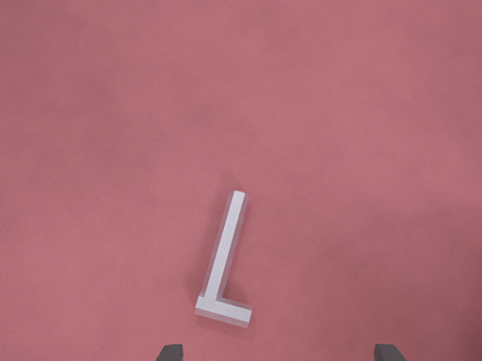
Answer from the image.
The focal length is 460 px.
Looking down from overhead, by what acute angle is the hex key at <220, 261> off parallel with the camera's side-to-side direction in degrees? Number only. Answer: 75
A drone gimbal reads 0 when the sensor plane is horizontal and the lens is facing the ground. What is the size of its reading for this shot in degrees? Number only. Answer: 20
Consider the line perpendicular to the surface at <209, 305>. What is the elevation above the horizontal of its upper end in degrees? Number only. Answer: 89
